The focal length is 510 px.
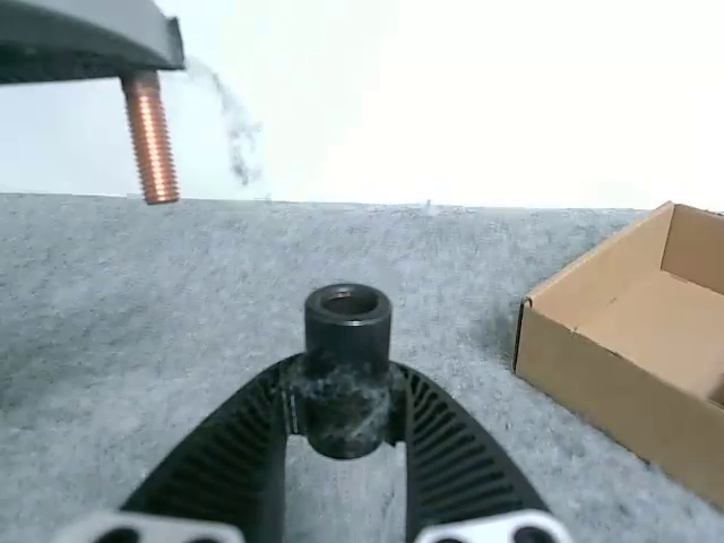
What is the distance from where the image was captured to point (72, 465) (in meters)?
0.245

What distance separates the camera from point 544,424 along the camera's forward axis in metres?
0.248

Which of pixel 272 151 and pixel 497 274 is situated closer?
pixel 497 274

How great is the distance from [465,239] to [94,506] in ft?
0.946

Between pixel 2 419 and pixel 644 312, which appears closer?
pixel 2 419

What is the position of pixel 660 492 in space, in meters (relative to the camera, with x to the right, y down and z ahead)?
(0.120, 0.093, 0.216)

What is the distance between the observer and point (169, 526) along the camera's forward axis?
68 millimetres

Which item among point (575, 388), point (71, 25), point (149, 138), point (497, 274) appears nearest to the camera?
point (71, 25)

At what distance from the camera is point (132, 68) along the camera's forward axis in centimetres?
12.1

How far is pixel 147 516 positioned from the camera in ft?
0.230

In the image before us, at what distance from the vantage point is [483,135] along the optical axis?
0.415 m

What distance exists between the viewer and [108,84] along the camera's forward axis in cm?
45.3

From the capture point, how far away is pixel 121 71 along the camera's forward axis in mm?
123

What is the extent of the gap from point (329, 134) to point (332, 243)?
10.2 cm

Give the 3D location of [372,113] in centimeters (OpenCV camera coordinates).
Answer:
(-0.2, -13.1, 42.2)

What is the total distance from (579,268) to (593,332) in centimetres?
4.9

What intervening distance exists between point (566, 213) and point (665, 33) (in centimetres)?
14.1
